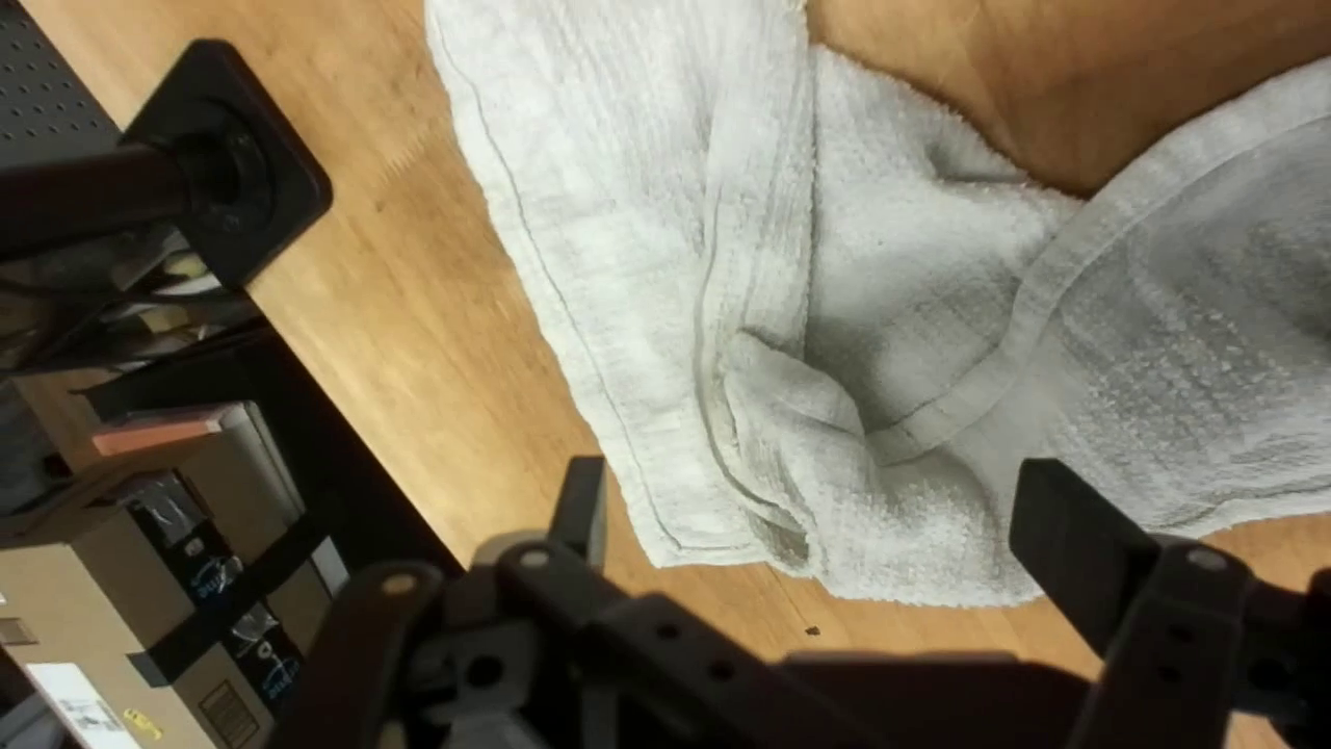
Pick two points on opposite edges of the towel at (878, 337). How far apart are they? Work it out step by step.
Real size ~ 16.0 cm
Endpoints: (878, 73), (878, 598)
Size in pixels = 598 - 73 = 525 px
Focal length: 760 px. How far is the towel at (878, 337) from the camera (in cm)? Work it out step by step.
Depth = focal length * real size / size in pixels = 760 * 16.0 / 525 = 23.2 cm
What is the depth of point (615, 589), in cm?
10.7
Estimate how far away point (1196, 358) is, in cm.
20.1
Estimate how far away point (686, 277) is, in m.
0.272
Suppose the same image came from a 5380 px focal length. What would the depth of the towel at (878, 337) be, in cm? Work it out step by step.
Depth = focal length * real size / size in pixels = 5380 * 16.0 / 525 = 164.0 cm
